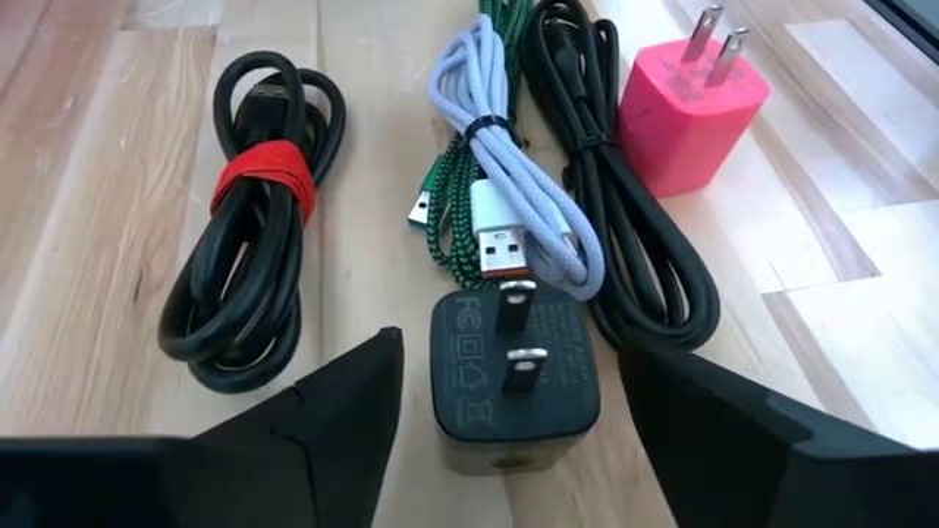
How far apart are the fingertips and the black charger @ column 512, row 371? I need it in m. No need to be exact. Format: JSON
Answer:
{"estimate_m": 0.03}
